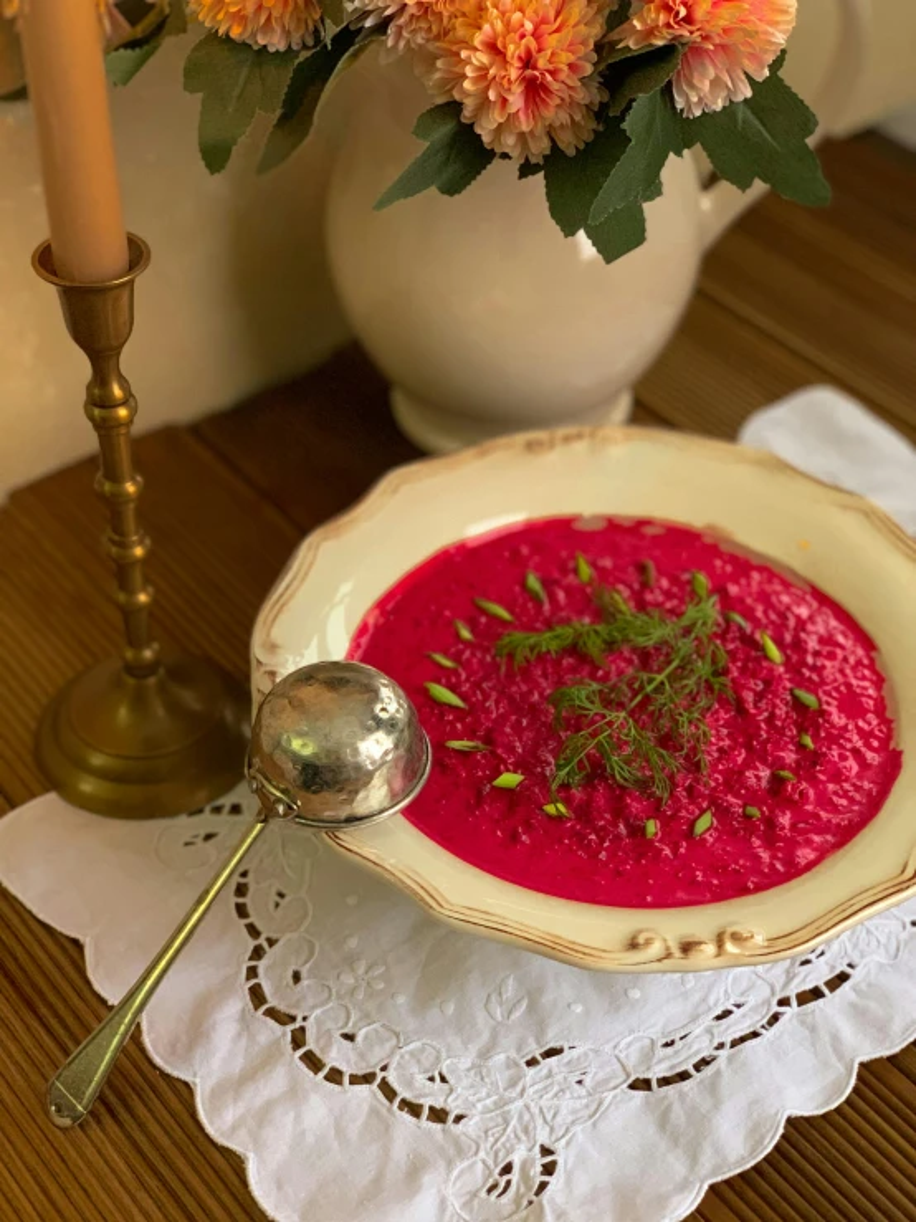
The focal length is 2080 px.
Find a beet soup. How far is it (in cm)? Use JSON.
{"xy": [632, 711], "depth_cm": 67.0}
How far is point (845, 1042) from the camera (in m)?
0.644
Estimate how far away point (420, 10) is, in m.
0.622
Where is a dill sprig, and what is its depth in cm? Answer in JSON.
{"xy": [637, 698], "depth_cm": 67.2}
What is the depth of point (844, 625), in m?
0.707
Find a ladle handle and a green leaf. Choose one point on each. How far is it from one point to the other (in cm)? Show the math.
Ladle handle: pixel (131, 1007), depth ≈ 60.8 cm
Green leaf: pixel (764, 143), depth ≈ 66.3 cm
Gap across the image ≈ 32.8 cm
Depth gap = 66.3 − 60.8 = 5.5 cm
Distance = √(gap across the image² + depth gap²) = √(32.8² + 5.5²) = 33.3 cm
